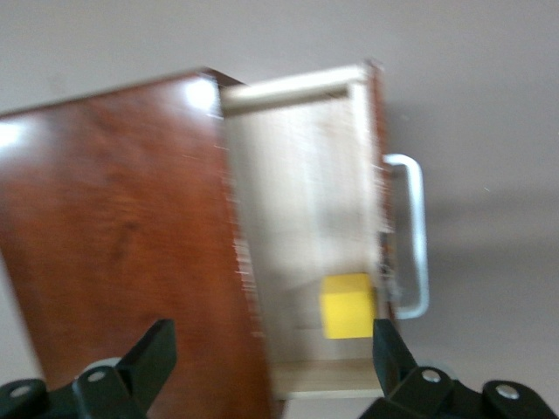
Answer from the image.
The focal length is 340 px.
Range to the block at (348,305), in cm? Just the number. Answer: 29.8
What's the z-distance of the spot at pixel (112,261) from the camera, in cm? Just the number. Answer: 31.7
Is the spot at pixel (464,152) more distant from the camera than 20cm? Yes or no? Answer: Yes.
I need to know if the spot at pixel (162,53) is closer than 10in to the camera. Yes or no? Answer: No.
